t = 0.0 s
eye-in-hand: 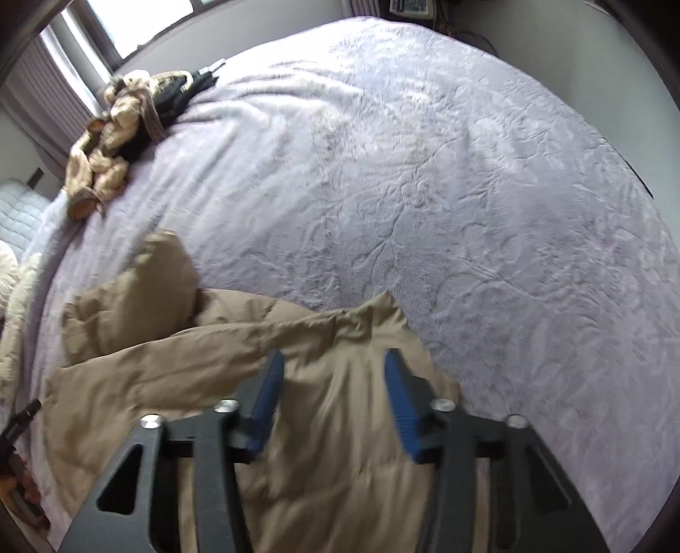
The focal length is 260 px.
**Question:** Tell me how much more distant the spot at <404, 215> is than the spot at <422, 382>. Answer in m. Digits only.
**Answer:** 0.11

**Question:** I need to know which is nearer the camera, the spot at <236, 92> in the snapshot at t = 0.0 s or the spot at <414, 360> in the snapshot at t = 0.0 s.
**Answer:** spot at <414, 360> in the snapshot at t = 0.0 s

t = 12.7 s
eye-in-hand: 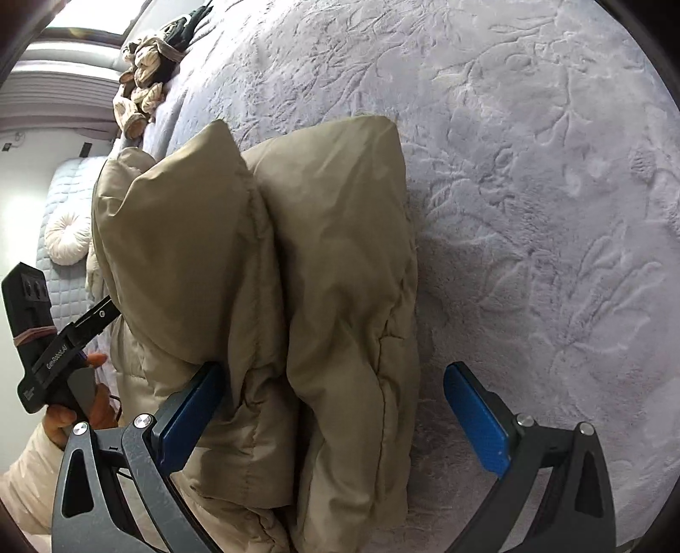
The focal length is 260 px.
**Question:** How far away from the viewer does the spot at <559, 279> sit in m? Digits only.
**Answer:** 0.09

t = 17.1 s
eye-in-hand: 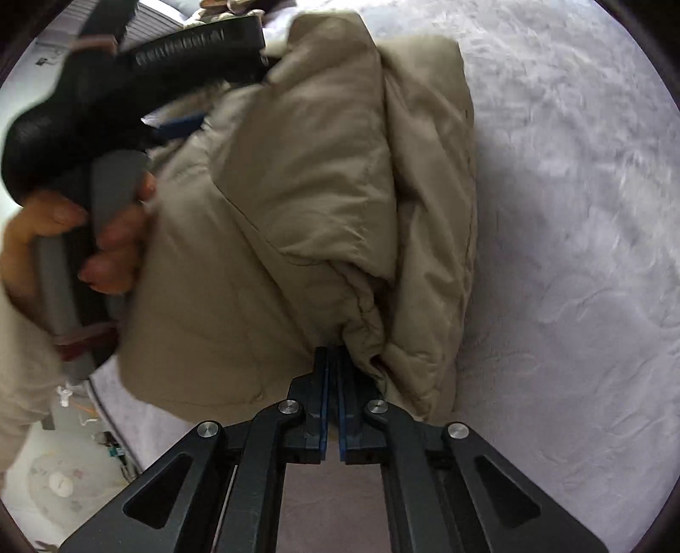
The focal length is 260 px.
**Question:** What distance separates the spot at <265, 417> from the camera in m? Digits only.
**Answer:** 0.07

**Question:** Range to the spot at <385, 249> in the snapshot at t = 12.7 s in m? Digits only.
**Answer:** 0.10

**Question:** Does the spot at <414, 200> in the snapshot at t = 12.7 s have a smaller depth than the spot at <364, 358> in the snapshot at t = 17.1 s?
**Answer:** no

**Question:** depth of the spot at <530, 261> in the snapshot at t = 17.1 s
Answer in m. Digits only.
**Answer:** 0.10

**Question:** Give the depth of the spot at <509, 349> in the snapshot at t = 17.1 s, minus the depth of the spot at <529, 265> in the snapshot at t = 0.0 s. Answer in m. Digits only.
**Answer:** -0.06

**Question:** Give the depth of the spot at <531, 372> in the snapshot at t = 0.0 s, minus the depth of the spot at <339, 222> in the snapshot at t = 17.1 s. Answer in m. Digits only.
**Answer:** 0.04

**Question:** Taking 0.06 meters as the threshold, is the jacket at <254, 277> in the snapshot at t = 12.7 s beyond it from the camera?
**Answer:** yes

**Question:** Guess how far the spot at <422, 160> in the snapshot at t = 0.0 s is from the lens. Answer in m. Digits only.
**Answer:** 0.22

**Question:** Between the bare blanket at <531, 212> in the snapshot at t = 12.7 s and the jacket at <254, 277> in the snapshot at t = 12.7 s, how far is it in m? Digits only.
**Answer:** 0.13

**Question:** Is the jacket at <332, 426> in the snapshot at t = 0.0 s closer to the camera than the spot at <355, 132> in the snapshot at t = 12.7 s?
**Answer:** no

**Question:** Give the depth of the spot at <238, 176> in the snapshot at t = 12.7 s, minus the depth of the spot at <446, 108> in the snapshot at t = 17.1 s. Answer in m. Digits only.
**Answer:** 0.02

